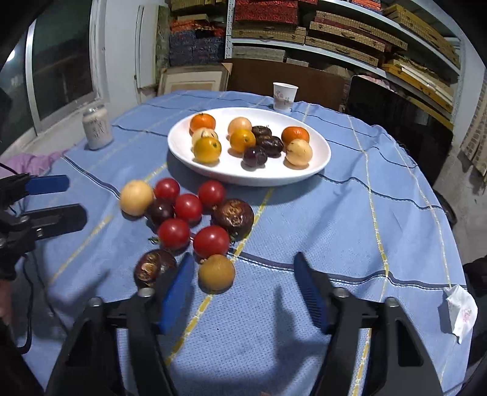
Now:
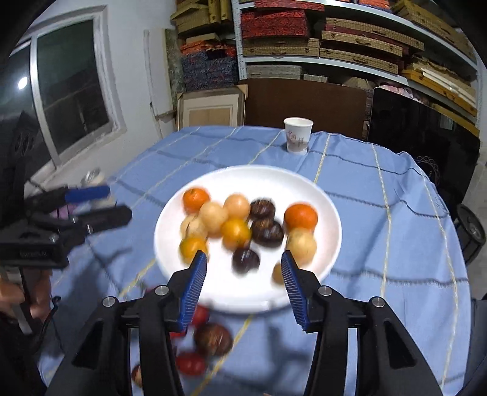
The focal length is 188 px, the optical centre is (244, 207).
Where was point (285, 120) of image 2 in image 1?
[274, 83]
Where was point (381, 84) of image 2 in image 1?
[360, 74]
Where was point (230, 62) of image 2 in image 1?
[217, 42]
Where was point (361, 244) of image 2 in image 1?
[345, 167]
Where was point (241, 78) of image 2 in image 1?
[226, 57]
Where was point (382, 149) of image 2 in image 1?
[356, 119]
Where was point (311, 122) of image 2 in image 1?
[296, 87]
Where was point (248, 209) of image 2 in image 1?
[251, 128]
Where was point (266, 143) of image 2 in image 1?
[253, 103]
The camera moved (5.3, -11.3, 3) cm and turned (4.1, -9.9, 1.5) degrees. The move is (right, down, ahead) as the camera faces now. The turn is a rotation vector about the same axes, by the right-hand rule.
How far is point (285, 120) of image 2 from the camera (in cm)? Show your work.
In image 1: (274, 83)
Lens distortion: too large to triangulate
Estimated depth ~ 43.3 cm
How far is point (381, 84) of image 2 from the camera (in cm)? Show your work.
In image 1: (360, 74)
Lens distortion: too large to triangulate
Estimated depth ~ 79.6 cm
